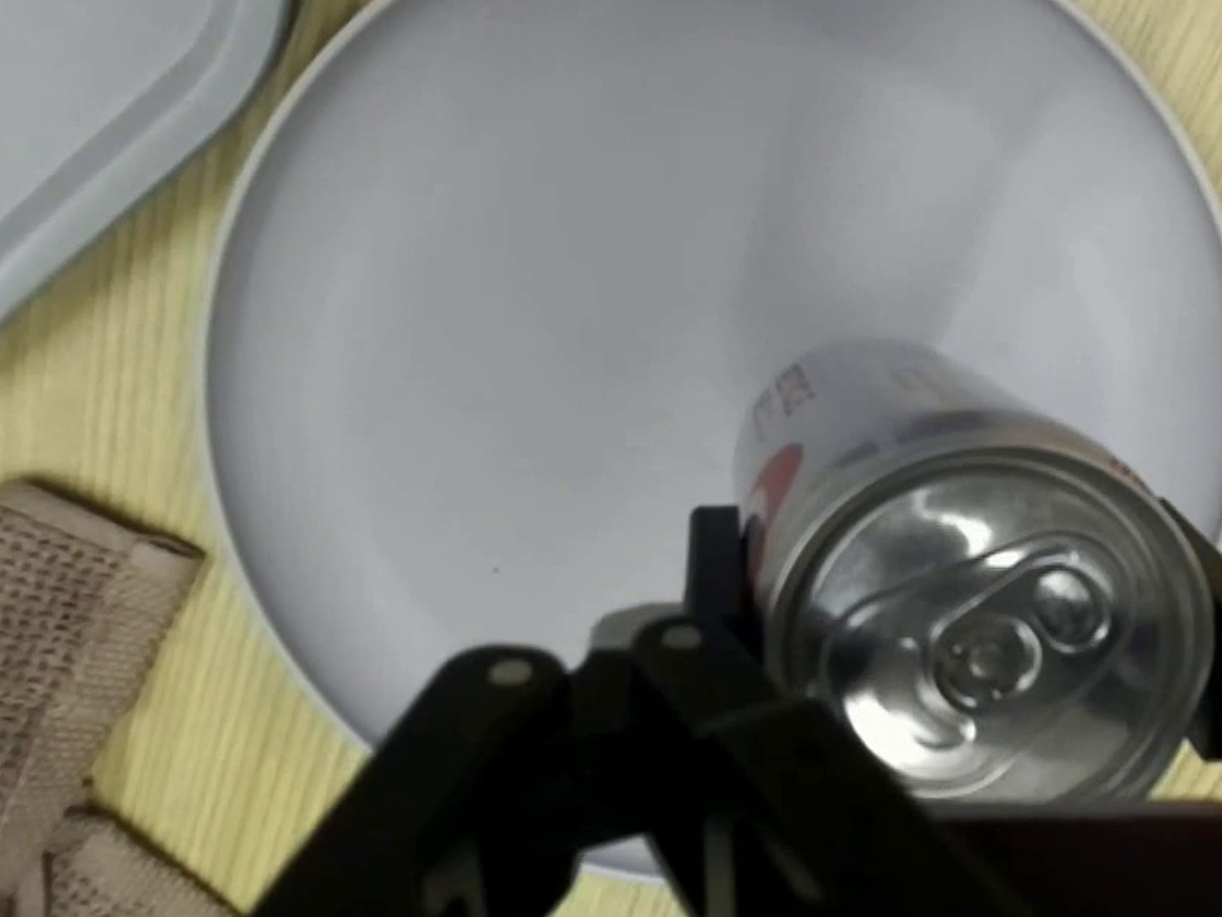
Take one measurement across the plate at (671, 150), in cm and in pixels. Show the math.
Real size ≈ 24.9 cm
Edges: (204, 391), (1191, 151)
Size in the image = √((1191 − 204)² + (391 − 151)²) = 1016 px
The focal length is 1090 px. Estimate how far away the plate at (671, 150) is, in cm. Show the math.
Depth = focal length × real size / size in the image = 1090 × 24.9 / 1016 = 26.7 cm
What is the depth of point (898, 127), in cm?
26.6
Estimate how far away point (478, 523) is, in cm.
29.8
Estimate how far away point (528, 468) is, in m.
0.293
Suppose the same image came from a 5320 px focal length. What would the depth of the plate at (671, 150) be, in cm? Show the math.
Depth = focal length × real size / size in the image = 5320 × 24.9 / 1016 = 130.4 cm
